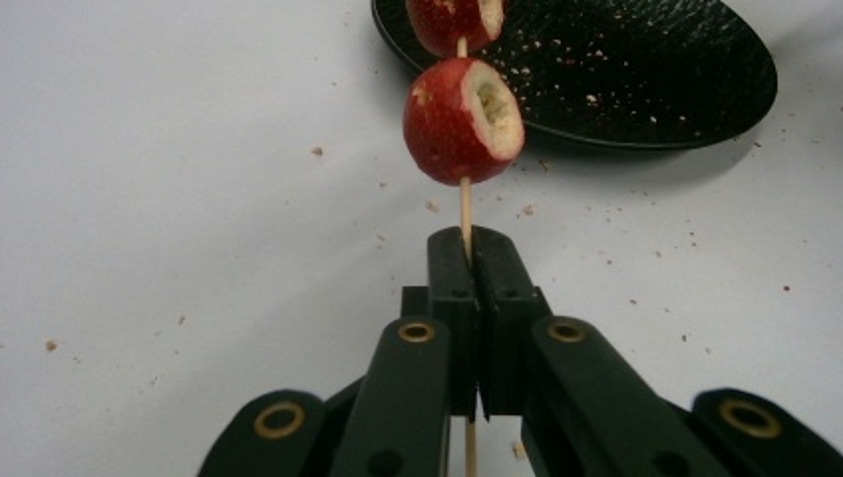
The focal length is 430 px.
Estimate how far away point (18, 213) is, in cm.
15.0
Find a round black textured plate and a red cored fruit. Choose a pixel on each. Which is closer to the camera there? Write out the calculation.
Round black textured plate: at (637, 74), depth ≈ 22.3 cm
Red cored fruit: at (464, 126), depth ≈ 8.2 cm
Compare the depths: 8.2 < 22.3
Closer to the camera: red cored fruit
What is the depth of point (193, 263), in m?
0.145
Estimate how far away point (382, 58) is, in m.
0.226
